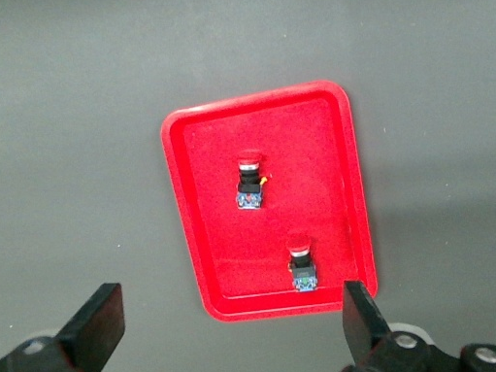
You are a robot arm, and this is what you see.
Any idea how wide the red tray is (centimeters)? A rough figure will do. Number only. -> 26
